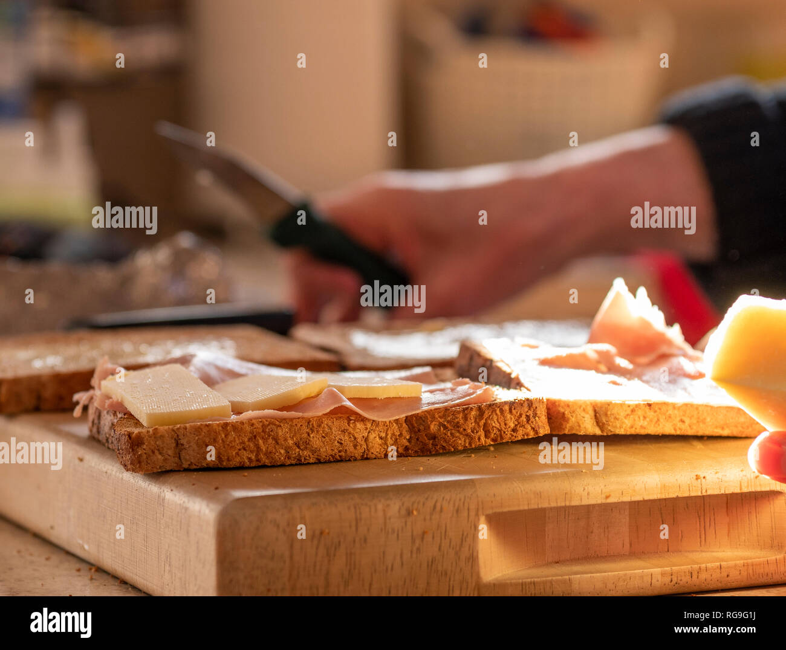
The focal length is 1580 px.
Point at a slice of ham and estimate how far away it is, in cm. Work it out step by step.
Location: (309, 405)
Endpoints: (74, 395), (492, 399)
Span in pixels = sqrt((492 - 74)^2 + (399 - 395)^2) = 418 px
True span: about 11.5 cm
Distance = focal length * true span / span in pixels = 1580 * 11.5 / 418 = 43.5 cm
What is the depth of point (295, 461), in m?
0.412
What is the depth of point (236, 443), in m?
0.405
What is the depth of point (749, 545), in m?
0.416
